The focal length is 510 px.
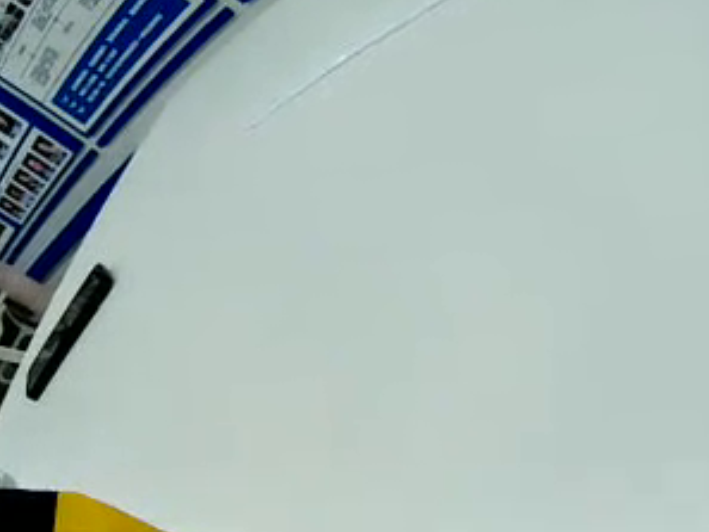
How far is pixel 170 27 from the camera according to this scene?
207.3cm

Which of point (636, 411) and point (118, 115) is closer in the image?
point (636, 411)

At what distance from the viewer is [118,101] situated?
236.9 centimetres

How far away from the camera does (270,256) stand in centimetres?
26.7

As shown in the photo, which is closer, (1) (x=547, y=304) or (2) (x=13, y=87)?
(1) (x=547, y=304)

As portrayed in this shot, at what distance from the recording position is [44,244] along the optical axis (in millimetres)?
3188

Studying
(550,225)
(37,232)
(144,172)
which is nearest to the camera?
(550,225)

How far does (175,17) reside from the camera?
80.09 inches

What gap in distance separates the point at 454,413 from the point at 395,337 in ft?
0.135

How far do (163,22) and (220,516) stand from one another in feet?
7.840

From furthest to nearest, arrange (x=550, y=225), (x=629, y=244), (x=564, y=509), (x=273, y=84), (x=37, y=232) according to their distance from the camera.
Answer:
(x=37, y=232) > (x=273, y=84) > (x=550, y=225) > (x=629, y=244) > (x=564, y=509)

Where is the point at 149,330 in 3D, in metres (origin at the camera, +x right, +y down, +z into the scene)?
(-0.138, 0.042, 0.320)

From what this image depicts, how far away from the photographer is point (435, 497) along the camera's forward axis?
0.403ft

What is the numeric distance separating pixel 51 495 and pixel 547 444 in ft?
0.446

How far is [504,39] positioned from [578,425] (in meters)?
0.213

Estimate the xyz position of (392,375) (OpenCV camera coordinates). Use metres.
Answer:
(0.013, 0.035, 0.161)

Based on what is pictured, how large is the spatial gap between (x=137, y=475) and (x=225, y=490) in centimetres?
7.8

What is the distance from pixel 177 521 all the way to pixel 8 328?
207.7 centimetres

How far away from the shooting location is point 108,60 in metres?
2.176

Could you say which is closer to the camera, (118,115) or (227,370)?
(227,370)

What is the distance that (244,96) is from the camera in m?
0.549

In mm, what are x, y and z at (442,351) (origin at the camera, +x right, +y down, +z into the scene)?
(28, 25, 154)

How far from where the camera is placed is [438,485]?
0.409 feet
